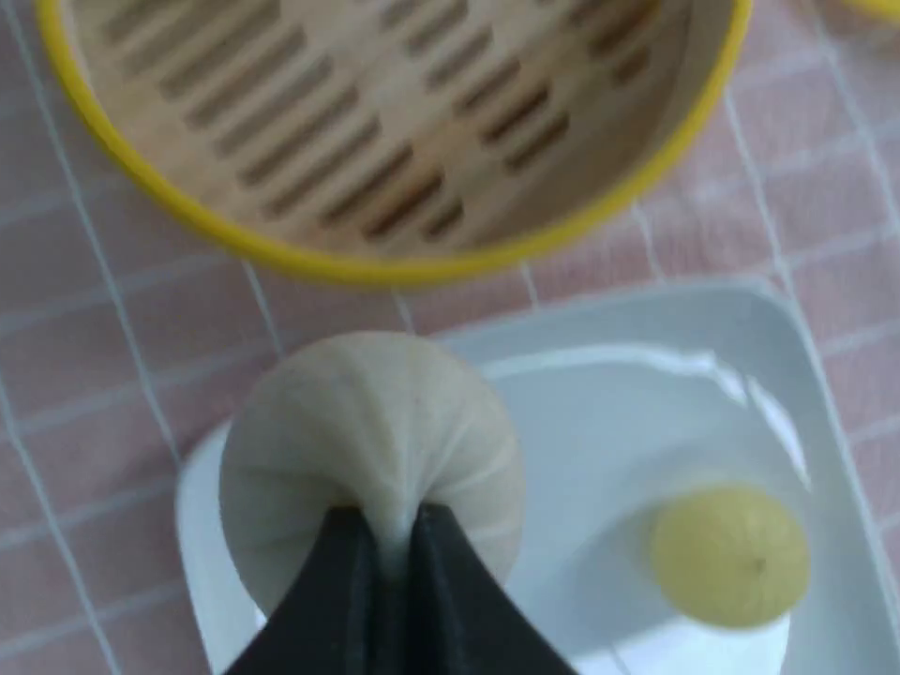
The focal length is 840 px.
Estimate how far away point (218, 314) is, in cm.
30.9
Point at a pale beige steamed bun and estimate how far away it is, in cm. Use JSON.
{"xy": [372, 425], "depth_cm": 10.8}
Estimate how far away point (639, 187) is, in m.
0.251
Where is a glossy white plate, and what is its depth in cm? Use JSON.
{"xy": [660, 382], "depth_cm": 31.8}
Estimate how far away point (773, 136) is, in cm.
33.0
